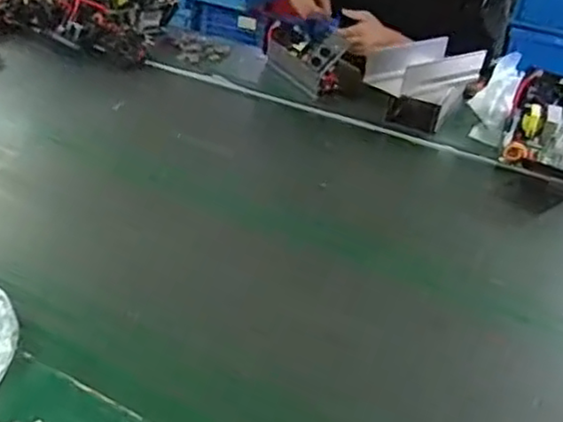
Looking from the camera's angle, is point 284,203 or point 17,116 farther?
point 284,203

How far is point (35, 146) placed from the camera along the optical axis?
1334mm

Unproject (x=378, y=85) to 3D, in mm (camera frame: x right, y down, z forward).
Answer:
(188, -246, 1293)

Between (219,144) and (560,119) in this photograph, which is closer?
(560,119)

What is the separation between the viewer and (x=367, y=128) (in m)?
1.404

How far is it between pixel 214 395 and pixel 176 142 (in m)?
0.569

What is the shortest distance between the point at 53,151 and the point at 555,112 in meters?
1.004

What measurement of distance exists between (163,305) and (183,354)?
0.116 metres

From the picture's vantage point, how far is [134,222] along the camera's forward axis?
1463mm

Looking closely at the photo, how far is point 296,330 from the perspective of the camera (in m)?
1.481

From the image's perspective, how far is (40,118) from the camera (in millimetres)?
1337

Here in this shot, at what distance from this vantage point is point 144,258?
4.839ft

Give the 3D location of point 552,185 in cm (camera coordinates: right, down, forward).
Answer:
(48.9, -4.7, 122.7)

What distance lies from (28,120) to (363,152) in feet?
2.306

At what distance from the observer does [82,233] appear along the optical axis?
1433 mm

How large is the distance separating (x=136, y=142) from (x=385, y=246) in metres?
0.579

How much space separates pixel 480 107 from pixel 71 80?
0.879m

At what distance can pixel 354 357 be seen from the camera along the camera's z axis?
1.452 m

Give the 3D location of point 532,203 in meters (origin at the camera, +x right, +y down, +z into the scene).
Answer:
(0.465, -0.016, 1.260)

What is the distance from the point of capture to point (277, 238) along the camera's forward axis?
4.858 ft
